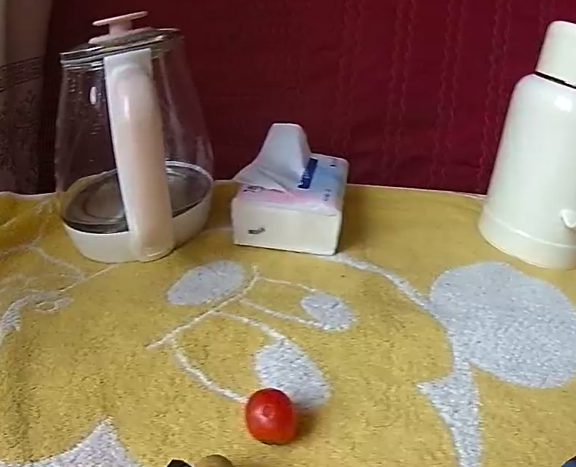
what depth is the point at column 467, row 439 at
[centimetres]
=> 22.2 centimetres.
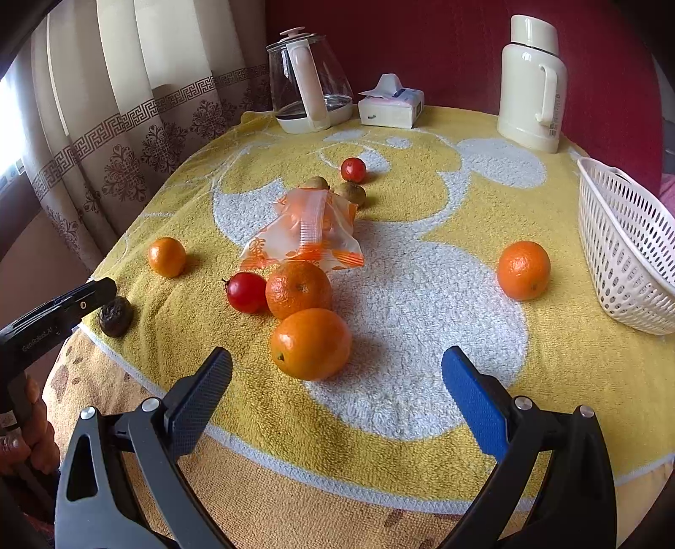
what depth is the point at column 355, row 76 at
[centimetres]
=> 75.7 centimetres.
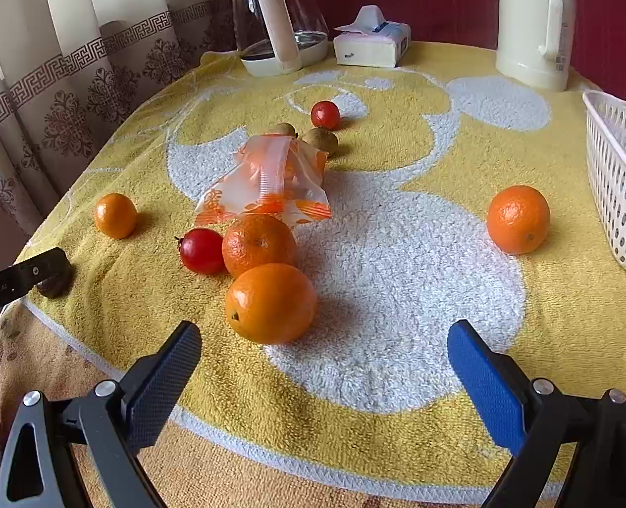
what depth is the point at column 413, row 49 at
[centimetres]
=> 40.5 centimetres.
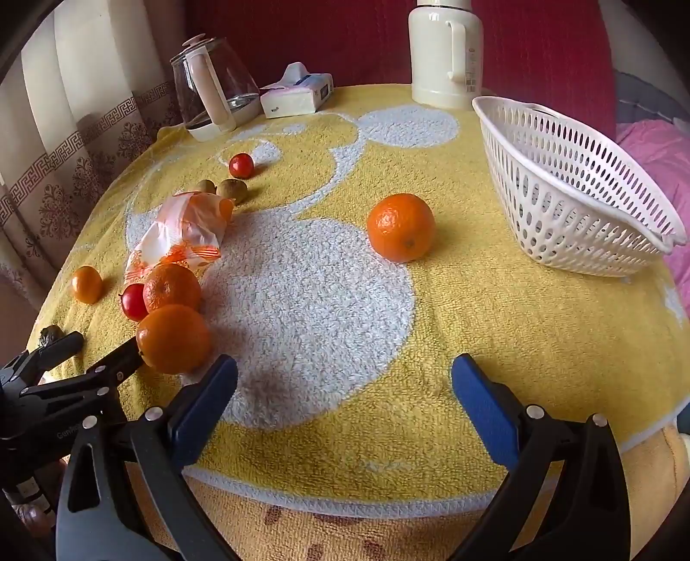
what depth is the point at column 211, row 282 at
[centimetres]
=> 16.9 centimetres.
